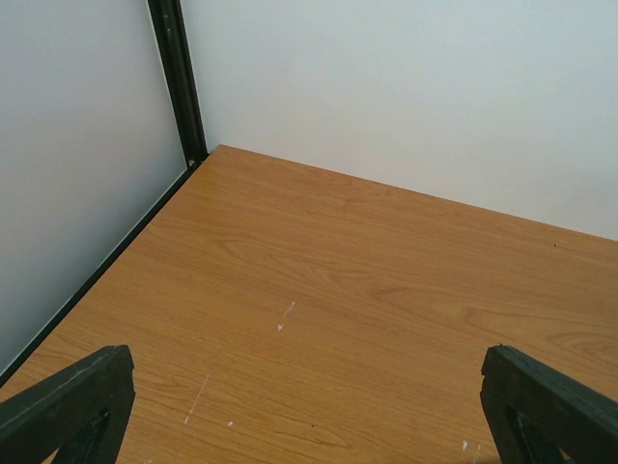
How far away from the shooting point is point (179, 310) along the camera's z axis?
0.417m

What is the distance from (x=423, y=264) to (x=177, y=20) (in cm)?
45.5

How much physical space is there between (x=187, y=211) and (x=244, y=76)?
0.681ft

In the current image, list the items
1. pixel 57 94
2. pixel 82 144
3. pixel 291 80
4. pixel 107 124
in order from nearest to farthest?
pixel 57 94, pixel 82 144, pixel 107 124, pixel 291 80

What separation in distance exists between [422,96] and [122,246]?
463 mm

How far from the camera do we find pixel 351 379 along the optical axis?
373 mm

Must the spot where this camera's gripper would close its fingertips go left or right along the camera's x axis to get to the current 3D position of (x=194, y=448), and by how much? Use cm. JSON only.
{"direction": "left", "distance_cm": 9.7}

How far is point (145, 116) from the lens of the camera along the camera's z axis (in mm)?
532

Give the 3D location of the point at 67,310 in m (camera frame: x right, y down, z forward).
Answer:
(-0.301, 0.097, 0.472)

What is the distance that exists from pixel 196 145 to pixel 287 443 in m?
0.475

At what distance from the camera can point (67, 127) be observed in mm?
417

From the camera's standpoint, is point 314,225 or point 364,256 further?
point 314,225

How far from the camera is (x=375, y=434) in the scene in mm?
340

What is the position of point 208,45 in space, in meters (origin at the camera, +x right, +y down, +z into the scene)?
(-0.136, -0.262, 0.523)

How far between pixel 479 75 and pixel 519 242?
0.227m

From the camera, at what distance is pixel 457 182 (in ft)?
1.755

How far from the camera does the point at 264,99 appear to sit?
0.551 meters

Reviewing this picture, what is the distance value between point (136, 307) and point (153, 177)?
0.241 meters

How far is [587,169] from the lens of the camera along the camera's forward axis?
46.2 cm

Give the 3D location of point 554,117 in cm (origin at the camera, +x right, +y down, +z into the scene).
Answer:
(29.0, -13.5, 43.4)

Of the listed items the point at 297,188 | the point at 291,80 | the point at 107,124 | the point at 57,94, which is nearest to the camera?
the point at 57,94

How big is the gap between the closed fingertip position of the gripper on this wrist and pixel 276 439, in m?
0.282

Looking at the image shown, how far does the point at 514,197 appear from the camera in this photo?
521mm

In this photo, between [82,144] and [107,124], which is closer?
[82,144]

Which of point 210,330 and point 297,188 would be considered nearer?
point 210,330

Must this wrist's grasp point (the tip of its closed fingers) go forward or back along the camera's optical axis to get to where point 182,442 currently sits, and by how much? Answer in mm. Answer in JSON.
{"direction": "forward", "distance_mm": 232}

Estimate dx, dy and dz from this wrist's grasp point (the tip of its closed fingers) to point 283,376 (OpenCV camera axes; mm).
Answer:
(-22, 106, 277)
